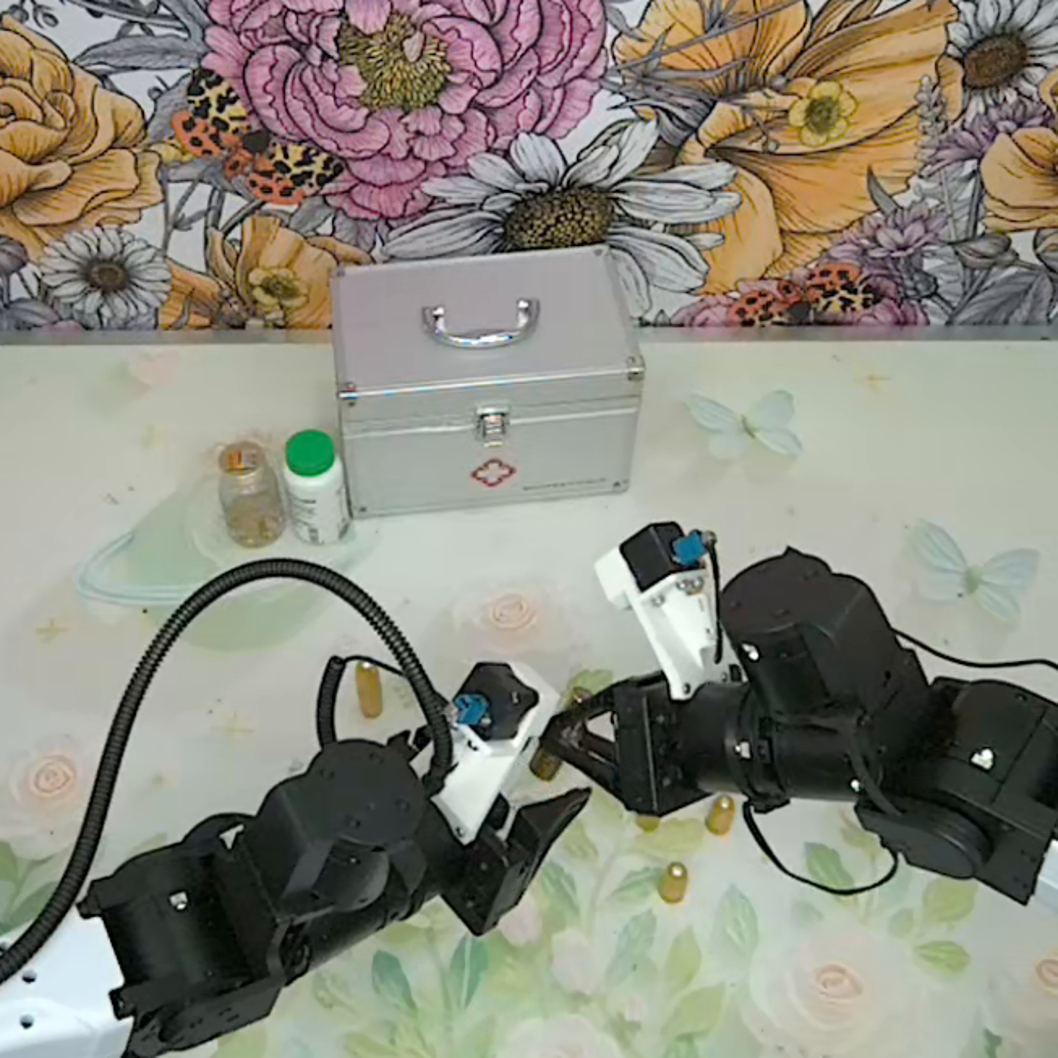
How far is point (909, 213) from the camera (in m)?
1.170
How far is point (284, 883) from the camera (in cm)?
54.8
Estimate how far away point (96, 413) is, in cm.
118.0
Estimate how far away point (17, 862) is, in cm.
89.6
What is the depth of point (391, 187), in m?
1.138
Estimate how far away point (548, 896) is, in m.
0.882
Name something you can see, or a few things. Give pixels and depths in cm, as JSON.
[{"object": "white bottle green cap", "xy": [313, 459], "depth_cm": 101.7}, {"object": "clear jar brown contents", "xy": [251, 504], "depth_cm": 105.5}]
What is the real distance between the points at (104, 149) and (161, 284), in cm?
15.8
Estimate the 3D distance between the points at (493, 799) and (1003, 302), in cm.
88.7
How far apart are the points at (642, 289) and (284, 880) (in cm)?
82.2
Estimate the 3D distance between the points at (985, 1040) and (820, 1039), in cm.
11.0
